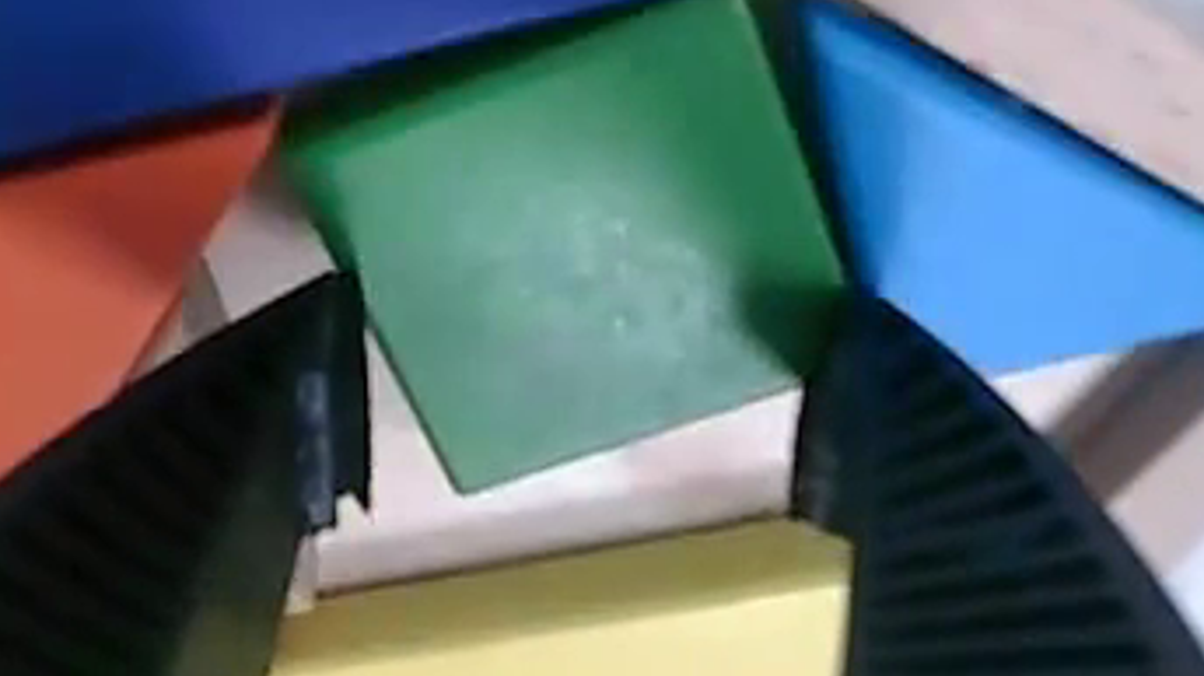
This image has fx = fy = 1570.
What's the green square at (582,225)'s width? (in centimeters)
About 3.7 cm.
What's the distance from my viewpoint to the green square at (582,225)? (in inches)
It's 5.0 in away.
